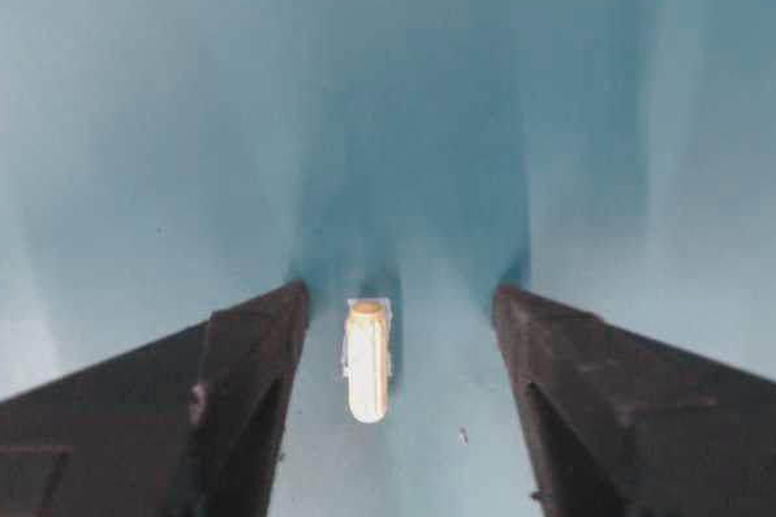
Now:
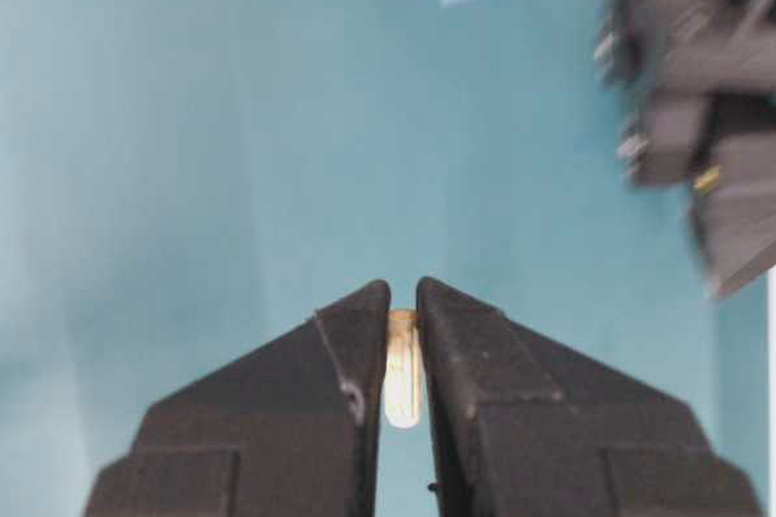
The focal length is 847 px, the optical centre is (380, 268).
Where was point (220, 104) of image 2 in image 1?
out of view
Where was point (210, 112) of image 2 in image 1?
out of view
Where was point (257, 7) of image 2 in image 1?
out of view
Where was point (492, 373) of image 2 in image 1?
on the gripper
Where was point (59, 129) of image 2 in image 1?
out of view
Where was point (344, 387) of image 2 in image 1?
on the gripper
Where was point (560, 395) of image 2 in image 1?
on the gripper
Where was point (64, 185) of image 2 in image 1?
out of view
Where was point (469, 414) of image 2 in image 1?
on the gripper
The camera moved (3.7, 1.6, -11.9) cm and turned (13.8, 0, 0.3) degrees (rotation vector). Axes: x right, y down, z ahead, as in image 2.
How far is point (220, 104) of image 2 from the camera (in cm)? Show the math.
Match in image 1: out of view, so can't triangulate
Estimated depth ≈ 26.8 cm
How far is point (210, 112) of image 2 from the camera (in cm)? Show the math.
Match in image 1: out of view, so can't triangulate
Estimated depth ≈ 26.9 cm
